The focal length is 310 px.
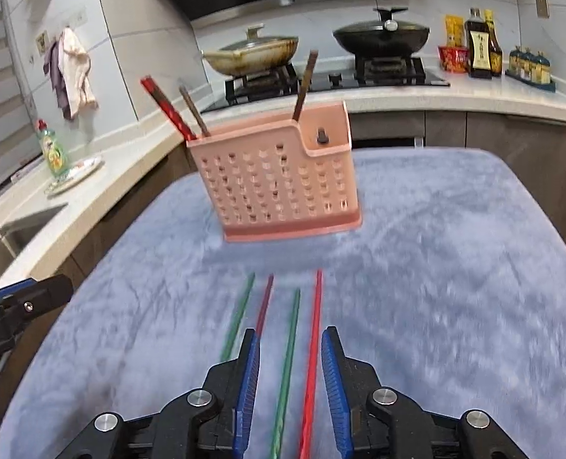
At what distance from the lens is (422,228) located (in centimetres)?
34.3

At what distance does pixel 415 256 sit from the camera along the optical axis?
0.310m

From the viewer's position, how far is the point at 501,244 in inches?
11.47

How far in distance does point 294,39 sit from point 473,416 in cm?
107.0

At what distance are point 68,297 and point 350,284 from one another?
249 millimetres

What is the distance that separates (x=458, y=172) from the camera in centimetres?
43.6

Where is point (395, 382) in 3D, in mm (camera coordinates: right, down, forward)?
(86, 115, 205)

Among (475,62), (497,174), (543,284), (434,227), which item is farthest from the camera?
(475,62)

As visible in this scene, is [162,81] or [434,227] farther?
[162,81]

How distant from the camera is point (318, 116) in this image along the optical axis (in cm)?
35.5

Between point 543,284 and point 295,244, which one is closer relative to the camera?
point 543,284

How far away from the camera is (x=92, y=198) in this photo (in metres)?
0.537

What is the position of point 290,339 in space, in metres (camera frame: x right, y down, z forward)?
(0.006, 0.097, 0.263)

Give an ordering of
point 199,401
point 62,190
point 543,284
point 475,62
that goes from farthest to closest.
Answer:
1. point 475,62
2. point 62,190
3. point 543,284
4. point 199,401

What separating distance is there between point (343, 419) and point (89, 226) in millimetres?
590

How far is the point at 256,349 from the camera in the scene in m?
0.106

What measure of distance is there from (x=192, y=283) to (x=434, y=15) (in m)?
1.342

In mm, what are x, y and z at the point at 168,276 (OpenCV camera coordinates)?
(-151, 60, 386)

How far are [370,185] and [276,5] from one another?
3.362 feet

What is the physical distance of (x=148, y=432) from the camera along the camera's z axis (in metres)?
0.063

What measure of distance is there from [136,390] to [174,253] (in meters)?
0.217

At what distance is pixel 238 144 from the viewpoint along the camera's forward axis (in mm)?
329

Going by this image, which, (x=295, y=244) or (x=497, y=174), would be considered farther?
(x=497, y=174)
